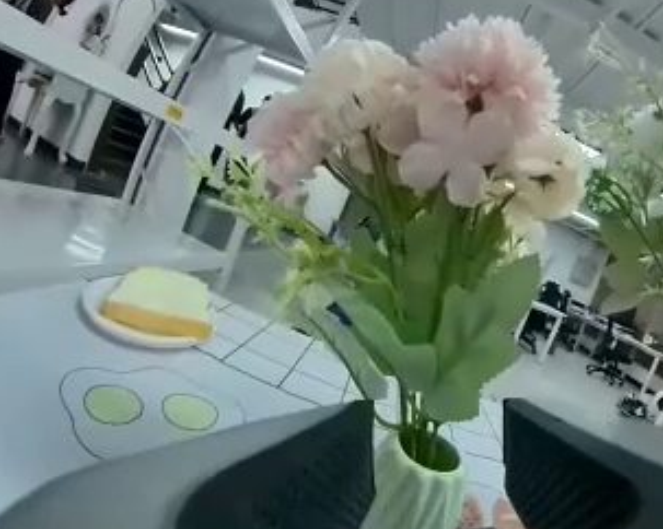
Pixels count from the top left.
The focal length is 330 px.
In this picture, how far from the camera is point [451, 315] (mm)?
110 mm
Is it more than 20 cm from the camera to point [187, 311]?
Yes
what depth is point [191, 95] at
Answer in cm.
142.1 cm
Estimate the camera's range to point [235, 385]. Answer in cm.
34.6 cm
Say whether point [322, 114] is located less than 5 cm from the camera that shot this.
No
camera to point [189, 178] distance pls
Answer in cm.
159.0 cm
